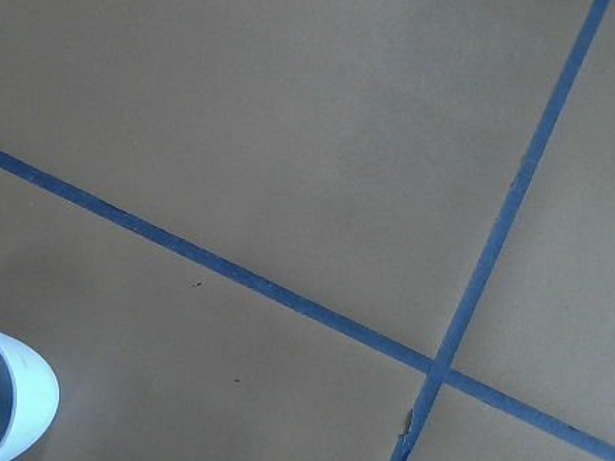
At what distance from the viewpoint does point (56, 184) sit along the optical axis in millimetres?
414

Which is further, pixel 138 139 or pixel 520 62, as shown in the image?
pixel 520 62

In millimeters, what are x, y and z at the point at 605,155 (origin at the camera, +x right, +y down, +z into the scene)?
(197, -49, 446)

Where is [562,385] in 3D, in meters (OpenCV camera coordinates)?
(0.157, 0.097, 0.409)

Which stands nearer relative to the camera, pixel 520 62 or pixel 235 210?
pixel 235 210

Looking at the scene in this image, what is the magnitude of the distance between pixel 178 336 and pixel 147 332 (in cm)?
2.0

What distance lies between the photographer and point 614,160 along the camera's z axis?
17.55 inches

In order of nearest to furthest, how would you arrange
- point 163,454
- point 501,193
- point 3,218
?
point 163,454, point 3,218, point 501,193

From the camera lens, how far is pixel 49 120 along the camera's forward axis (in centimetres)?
42.5

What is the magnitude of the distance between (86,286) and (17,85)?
146 mm

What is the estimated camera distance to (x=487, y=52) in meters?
0.457

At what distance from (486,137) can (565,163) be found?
2.13 inches

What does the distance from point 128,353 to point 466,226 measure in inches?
9.03

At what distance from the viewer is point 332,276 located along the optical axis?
41.4 cm

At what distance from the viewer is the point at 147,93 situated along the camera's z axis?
17.08 inches

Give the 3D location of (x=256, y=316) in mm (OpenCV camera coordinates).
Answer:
(-32, 54, 405)

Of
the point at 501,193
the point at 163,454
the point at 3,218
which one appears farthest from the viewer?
the point at 501,193

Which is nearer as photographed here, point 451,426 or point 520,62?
point 451,426

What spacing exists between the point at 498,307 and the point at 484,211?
0.063m

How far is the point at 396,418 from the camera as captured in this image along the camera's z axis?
1.303 feet

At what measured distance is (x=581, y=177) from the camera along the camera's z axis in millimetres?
441

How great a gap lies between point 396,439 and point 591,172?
0.713ft

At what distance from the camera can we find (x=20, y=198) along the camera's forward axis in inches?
16.18
